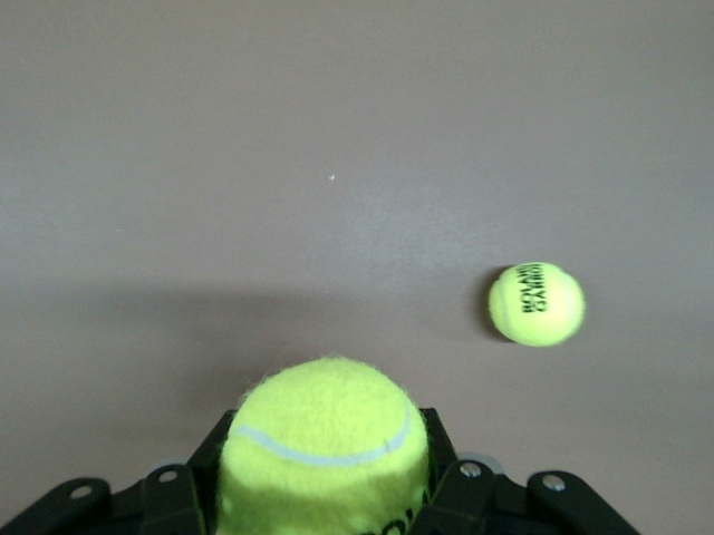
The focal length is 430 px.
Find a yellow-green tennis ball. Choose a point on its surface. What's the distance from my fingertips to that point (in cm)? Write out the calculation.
Where the fingertips would meet: at (331, 426), depth ≈ 16.4 cm
Yellow-green tennis ball: at (326, 451), depth ≈ 10.7 cm
Forward = object depth - fingertip depth = 10.7 - 16.4 = -5.7 cm
Right of the fingertips ≈ 0.3 cm
Down from the fingertips ≈ -1.4 cm
Distance = sqrt(forward^2 + right^2 + down^2) = sqrt((-5.7)^2 + 0.3^2 + (-1.4)^2) = 5.9 cm
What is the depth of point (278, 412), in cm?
11.8
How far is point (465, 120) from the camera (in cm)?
36.9
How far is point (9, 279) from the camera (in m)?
0.35
